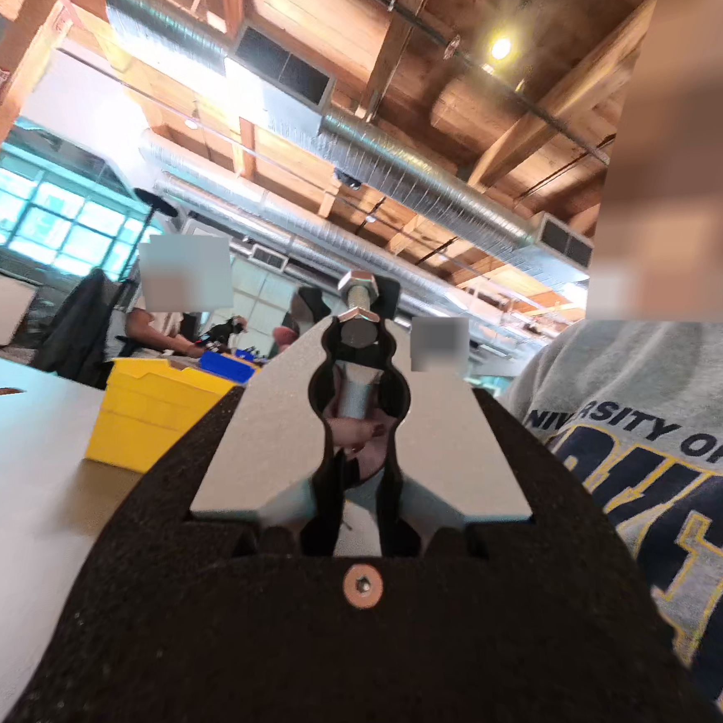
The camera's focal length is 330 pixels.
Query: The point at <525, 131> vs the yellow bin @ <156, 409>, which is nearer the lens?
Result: The yellow bin @ <156, 409>.
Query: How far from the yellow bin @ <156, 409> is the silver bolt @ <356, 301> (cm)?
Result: 30.4 cm.
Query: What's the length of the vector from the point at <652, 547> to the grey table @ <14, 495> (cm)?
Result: 43.0 cm.
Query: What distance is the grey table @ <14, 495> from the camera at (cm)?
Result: 23.8 cm.
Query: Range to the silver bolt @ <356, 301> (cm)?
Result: 13.6 cm.
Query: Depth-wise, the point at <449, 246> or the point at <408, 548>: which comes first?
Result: The point at <408, 548>.
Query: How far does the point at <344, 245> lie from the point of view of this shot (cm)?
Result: 491.5 cm.
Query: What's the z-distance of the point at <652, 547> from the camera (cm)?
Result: 21.1 cm.
